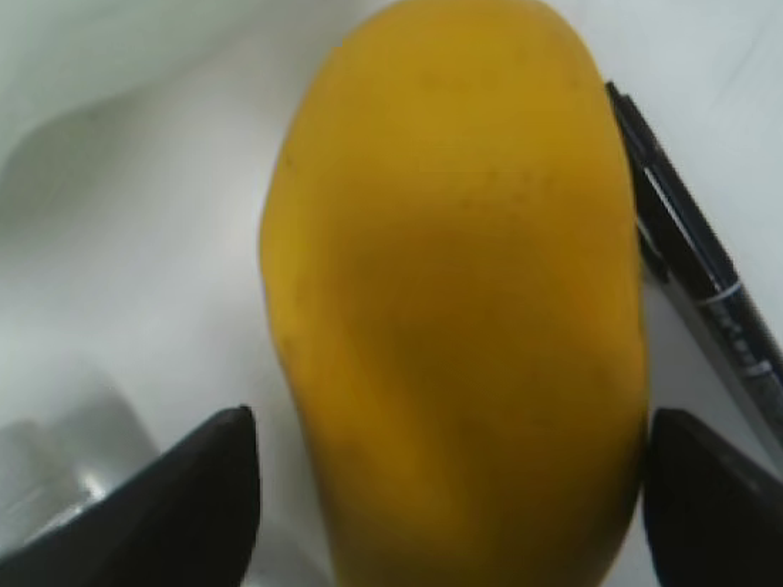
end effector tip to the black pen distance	6.9 centimetres
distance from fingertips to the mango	4.4 centimetres
